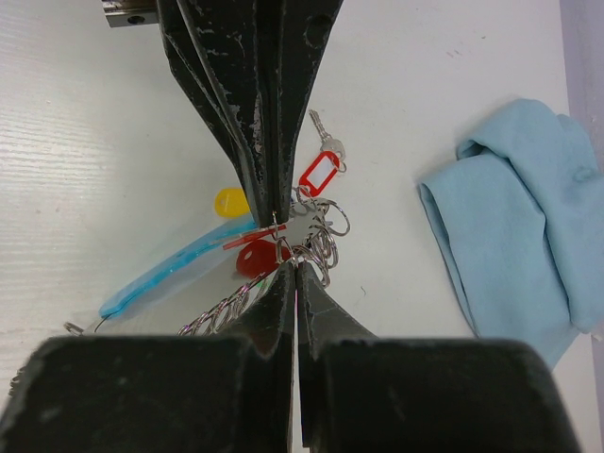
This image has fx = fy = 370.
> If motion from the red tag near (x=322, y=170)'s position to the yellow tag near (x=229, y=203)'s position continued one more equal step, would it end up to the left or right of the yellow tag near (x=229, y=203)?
left
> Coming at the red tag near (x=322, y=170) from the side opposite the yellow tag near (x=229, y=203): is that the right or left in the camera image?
right
